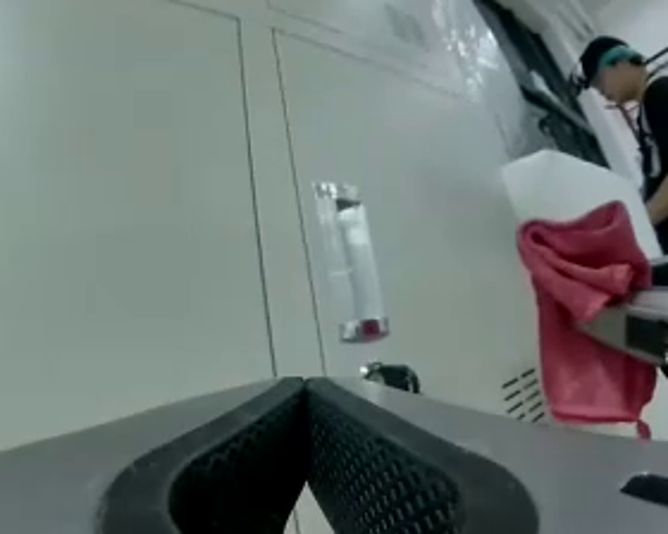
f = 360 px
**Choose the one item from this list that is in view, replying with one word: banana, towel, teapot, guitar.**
Towel

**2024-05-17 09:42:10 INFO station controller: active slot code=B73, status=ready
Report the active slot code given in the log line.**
The active slot code is B73.

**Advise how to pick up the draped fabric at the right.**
Pinch a loose fold gently and lift it slowly so it doesn't snag on what it's hanging over.

**Which is at less depth: the cloth at pixel (588, 311) or the spot at (330, 463)?**
The spot at (330, 463)

**For the log: distance between the doors at pixel (22, 189) and the spot at (211, 249) in centimeters?**
10.2 centimetres

**how far behind the doors at pixel (22, 189), depth-wise, is the spot at (413, 325) in centimeters?**
13.0 centimetres

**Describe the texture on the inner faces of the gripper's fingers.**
Black, with a raised bumpy grid

**Kindly provide the distance between the cloth at pixel (588, 311) and the spot at (330, 463). I need it in centimeters.**
16.6 centimetres

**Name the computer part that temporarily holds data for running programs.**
RAM (random-access memory)

